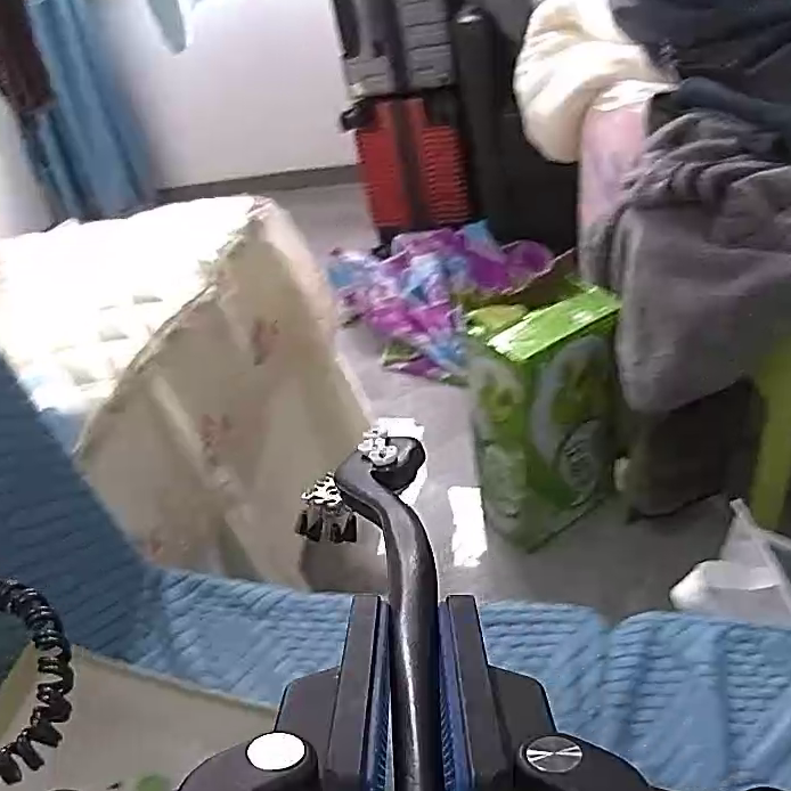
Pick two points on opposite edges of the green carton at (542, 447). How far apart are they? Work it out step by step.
Real span ≈ 38.0 cm
Endpoints: (542, 279), (542, 543)
Span in the image = 543 - 279 = 264 px
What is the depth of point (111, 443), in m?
0.56
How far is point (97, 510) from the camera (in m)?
0.49
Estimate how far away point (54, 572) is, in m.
0.45
